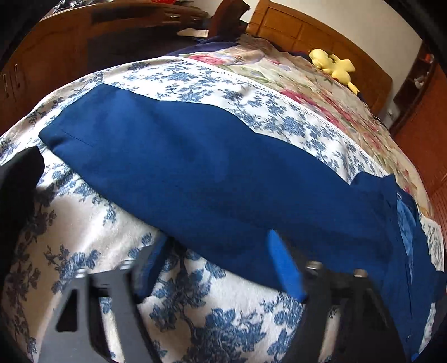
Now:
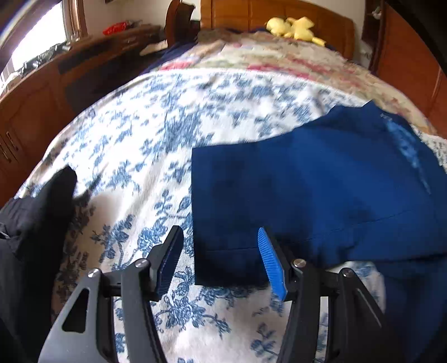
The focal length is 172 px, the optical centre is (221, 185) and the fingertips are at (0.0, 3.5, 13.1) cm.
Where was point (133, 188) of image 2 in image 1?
[107, 214]
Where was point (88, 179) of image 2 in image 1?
[58, 168]
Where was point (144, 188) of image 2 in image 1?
[120, 220]
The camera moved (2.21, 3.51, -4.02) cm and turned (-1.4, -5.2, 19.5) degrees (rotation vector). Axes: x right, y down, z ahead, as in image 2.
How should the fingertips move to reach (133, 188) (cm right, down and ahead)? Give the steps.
Same point in image 1: (107, 214)
Lens distortion: too large to triangulate
Estimated depth ≈ 14.0 cm
Right of the camera ≈ -7.9 cm
Down from the camera ≈ 0.3 cm
From the fingertips = (right, down, depth) - fingertips = (-7.9, 0.3, 14.0) - (0.0, 3.5, 13.1) = (-7.9, -3.2, 0.9) cm
Between the fingers? no
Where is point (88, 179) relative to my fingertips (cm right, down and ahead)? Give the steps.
Same point in image 1: (58, 168)
Lens distortion: too large to triangulate
Estimated depth ≈ 14.8 cm
Right of the camera ≈ -14.8 cm
Down from the camera ≈ -0.6 cm
From the fingertips = (right, down, depth) - fingertips = (-14.8, -0.6, 14.8) - (0.0, 3.5, 13.1) = (-14.8, -4.1, 1.7) cm
Between the fingers? no
